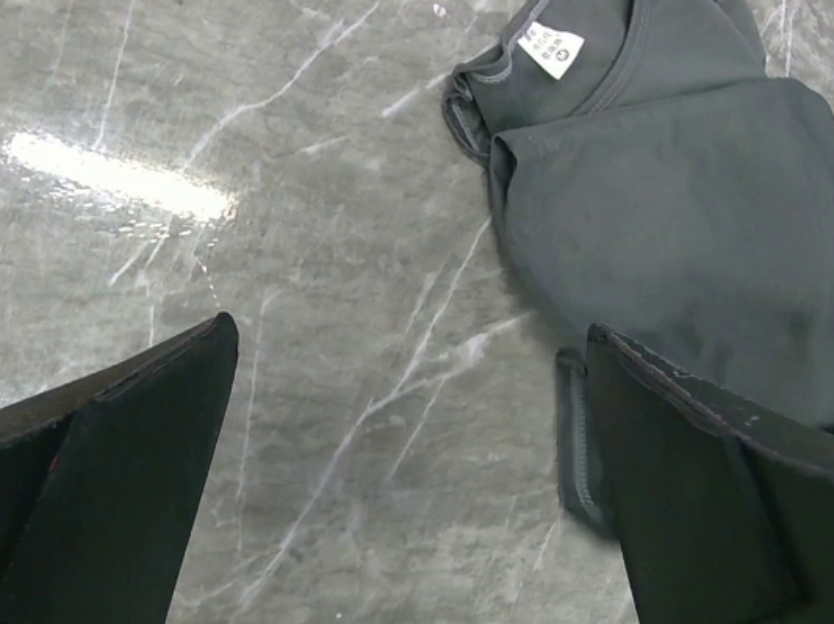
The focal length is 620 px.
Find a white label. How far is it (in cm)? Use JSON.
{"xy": [554, 47], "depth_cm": 33.5}
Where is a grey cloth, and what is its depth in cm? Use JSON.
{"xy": [662, 179], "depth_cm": 35.2}
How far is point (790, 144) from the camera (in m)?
0.375
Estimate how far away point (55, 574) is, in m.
0.080
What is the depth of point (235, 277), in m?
0.284
